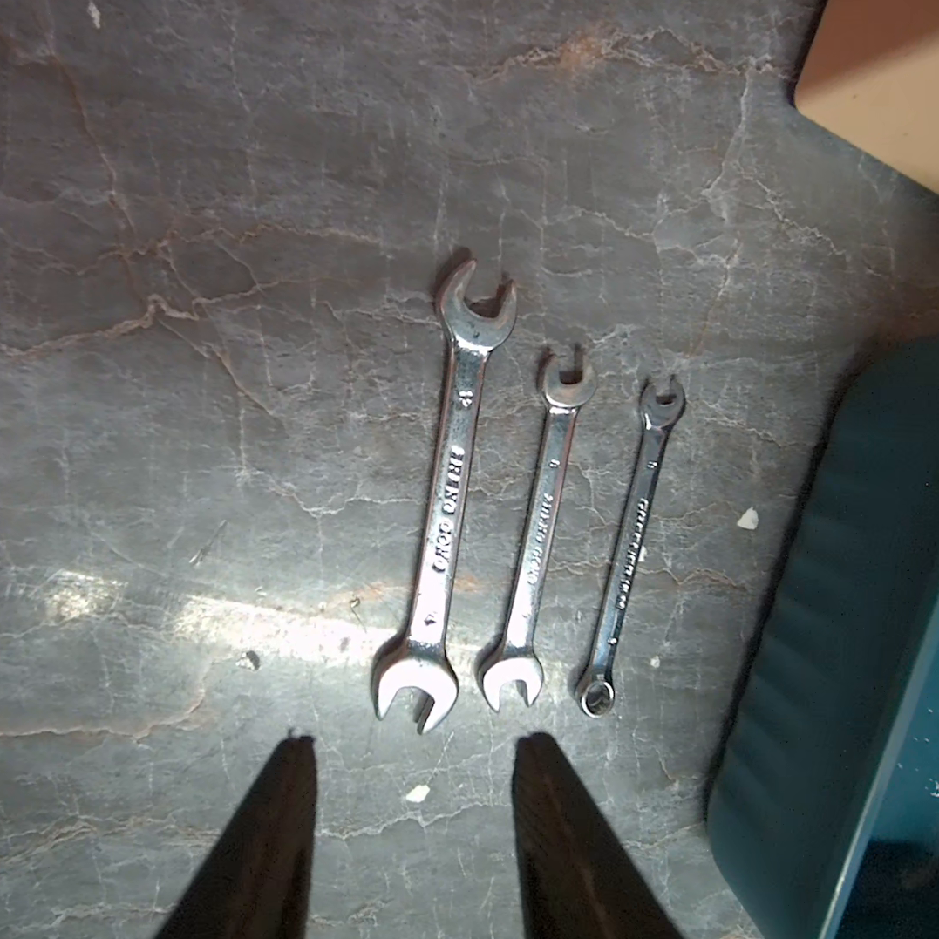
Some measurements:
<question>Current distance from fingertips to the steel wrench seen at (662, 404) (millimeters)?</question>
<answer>157</answer>
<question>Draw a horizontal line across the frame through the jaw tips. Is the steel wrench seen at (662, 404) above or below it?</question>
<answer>above</answer>
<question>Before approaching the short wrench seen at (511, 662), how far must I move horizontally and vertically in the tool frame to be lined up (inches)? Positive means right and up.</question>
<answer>[1.3, -3.0]</answer>
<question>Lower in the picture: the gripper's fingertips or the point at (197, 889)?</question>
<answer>the point at (197, 889)</answer>
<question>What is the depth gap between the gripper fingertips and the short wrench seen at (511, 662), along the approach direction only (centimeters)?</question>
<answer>9.1</answer>
